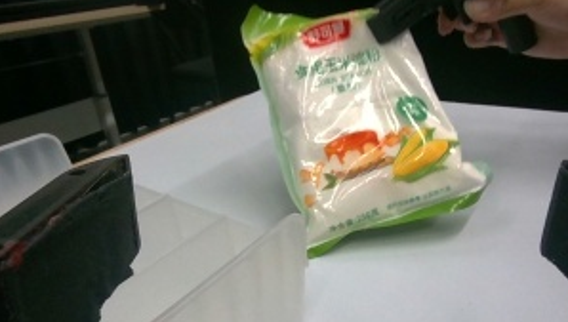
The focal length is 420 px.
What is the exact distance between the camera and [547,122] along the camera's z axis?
469 mm

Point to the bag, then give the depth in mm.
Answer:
(365,120), 310 mm

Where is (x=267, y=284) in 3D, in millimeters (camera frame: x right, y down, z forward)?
(-7, 53, 179)

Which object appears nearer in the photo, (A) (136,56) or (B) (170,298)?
(B) (170,298)

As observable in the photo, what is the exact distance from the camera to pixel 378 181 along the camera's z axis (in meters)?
0.299

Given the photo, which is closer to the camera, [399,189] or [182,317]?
[182,317]

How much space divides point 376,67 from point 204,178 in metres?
0.212

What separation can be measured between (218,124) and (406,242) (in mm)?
358

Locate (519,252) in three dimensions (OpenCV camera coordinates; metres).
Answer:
(0.161, 0.063, 0.275)

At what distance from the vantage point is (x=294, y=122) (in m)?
0.315

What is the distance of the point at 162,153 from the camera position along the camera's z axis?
51.0 cm

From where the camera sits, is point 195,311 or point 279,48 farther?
point 279,48

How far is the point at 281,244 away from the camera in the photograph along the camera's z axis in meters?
0.179

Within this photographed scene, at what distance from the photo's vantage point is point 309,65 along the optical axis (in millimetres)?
324

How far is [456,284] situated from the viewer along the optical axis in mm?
256

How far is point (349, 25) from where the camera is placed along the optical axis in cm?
32.8

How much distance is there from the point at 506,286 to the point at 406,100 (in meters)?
0.147

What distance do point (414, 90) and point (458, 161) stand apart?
64 millimetres
